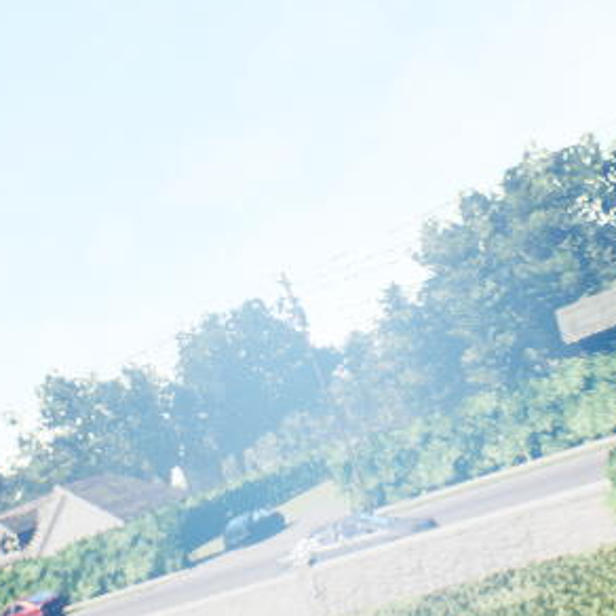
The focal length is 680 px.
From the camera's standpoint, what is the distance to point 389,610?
14573 mm

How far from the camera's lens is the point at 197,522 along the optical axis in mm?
51550

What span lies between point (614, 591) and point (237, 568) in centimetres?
2301

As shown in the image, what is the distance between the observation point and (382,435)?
33.0 meters

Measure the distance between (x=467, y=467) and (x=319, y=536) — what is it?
13133mm

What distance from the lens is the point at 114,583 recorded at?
38472 mm

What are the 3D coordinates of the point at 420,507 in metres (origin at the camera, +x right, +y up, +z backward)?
(4.56, -8.35, -27.96)

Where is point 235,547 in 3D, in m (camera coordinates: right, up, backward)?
(-4.23, -13.74, -37.86)

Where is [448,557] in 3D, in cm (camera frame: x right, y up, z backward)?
(307, -563, -1510)

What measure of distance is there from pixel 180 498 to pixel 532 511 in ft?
152

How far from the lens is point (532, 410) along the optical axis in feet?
97.6

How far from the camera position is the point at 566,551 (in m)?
14.2

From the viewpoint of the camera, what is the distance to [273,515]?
39548 millimetres

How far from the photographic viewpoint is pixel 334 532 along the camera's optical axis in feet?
64.7

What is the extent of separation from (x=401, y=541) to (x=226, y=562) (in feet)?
65.1

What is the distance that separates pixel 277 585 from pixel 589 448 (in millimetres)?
15889

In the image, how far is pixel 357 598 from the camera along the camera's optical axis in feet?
52.0
